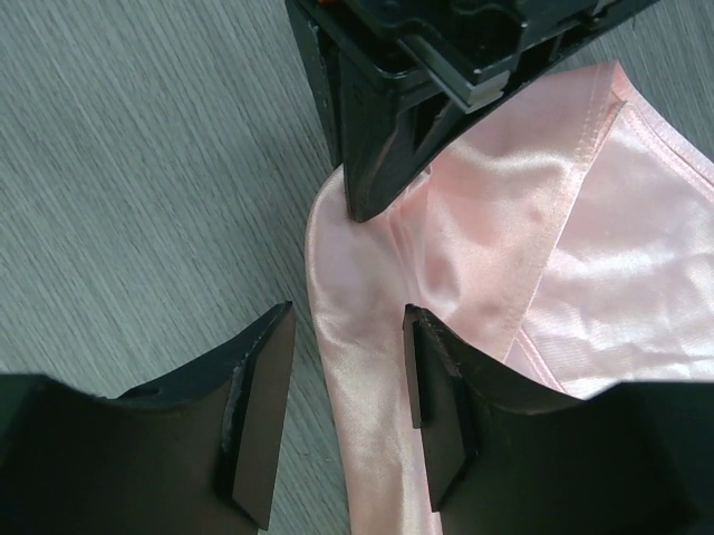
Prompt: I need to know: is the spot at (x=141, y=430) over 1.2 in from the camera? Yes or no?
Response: Yes

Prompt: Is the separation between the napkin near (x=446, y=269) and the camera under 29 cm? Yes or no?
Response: Yes

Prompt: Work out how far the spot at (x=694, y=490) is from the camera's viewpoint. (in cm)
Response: About 3.0 cm

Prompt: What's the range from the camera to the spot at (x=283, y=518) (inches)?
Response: About 7.8 in

